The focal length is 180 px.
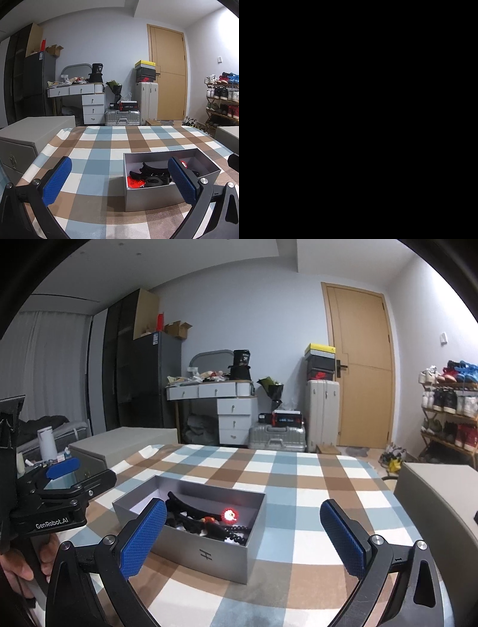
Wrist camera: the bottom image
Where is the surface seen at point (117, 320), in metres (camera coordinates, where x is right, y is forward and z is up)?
(-1.905, 1.760, 1.883)

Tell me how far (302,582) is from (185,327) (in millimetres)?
2662

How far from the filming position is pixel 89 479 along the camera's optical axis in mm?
117

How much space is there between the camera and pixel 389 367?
62.50 inches

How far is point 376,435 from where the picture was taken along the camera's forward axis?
187.8cm

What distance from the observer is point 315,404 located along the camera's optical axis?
1.511 m

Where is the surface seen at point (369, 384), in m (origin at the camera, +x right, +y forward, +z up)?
(1.492, 1.745, 0.742)

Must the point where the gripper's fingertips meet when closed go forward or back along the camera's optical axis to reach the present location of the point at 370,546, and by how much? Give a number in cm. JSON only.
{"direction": "back", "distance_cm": 7.2}

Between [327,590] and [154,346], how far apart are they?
231.4 centimetres

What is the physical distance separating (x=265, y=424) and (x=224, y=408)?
18.16 inches

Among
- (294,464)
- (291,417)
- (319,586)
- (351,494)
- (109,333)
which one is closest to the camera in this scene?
(319,586)

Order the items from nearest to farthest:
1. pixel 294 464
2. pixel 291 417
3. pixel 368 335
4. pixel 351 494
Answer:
pixel 351 494
pixel 294 464
pixel 291 417
pixel 368 335

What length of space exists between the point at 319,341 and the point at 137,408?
234.5 centimetres

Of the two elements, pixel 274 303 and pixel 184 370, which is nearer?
pixel 274 303

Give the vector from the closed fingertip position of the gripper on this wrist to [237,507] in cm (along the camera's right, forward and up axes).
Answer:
(-1.1, 11.2, -4.6)

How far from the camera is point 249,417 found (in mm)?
1751

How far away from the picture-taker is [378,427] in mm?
1845

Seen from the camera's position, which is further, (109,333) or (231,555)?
(109,333)

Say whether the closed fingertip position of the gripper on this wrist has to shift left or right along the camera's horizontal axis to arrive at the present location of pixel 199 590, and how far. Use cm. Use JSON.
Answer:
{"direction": "left", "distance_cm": 4.7}

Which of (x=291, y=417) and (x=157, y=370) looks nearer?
(x=291, y=417)

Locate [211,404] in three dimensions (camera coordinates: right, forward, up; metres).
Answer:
(-0.401, 2.199, 0.519)

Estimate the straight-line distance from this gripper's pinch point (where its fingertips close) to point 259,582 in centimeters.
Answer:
11.3

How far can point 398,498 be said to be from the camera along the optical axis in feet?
1.021

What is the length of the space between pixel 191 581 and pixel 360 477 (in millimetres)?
411

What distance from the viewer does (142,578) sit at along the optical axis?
14.5 centimetres

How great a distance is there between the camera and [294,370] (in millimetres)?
1932

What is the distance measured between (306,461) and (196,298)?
264.2 centimetres
